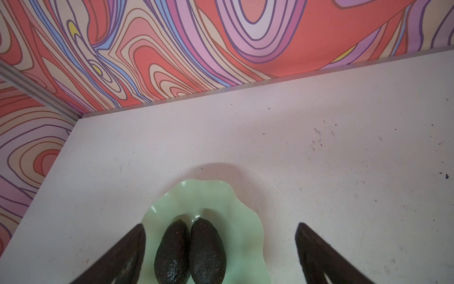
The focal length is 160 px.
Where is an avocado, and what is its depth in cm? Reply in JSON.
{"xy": [207, 252], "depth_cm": 23.7}
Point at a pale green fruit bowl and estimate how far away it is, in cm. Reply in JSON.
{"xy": [207, 199], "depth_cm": 29.2}
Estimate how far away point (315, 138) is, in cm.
32.7
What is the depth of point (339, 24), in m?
0.345
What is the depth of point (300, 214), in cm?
27.4
